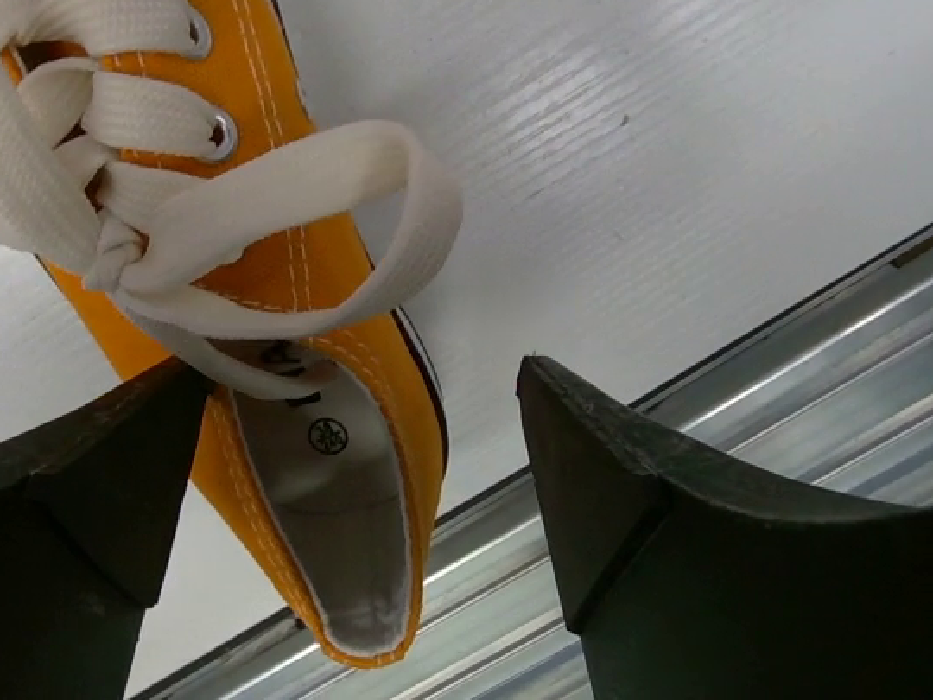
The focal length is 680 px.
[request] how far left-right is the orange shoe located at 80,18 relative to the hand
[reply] 39mm to the left to line up with the orange shoe located at 80,18.
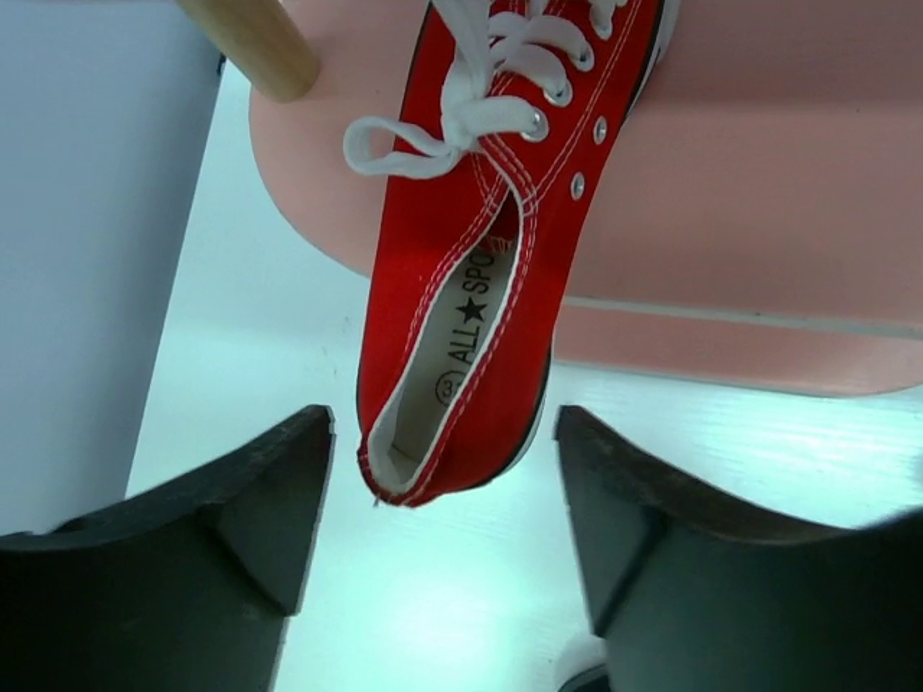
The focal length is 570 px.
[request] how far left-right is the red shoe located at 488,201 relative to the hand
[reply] 12mm to the right to line up with the red shoe located at 488,201.
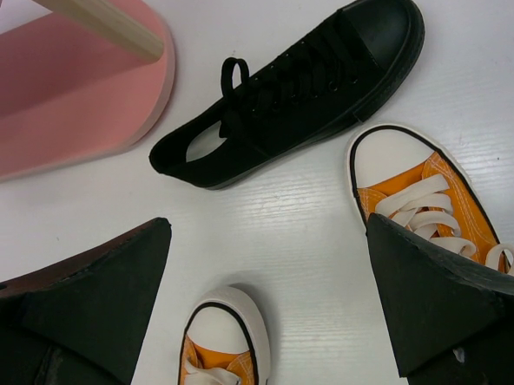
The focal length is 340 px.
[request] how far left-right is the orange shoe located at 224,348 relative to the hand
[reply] 41mm to the left to line up with the orange shoe located at 224,348.
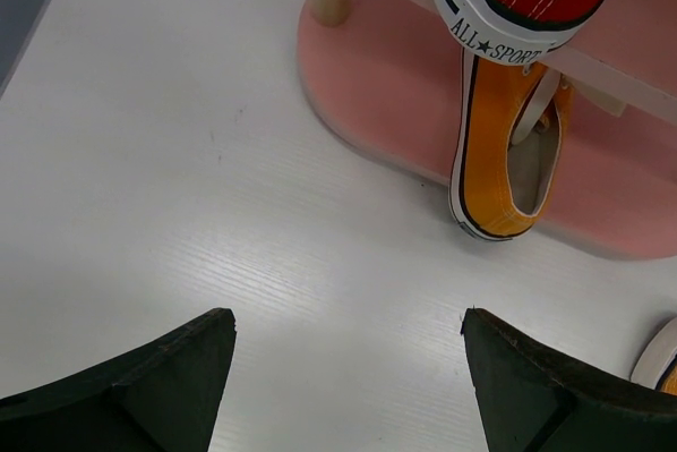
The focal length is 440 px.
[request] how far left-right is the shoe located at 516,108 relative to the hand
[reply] 106mm to the right to line up with the shoe located at 516,108.
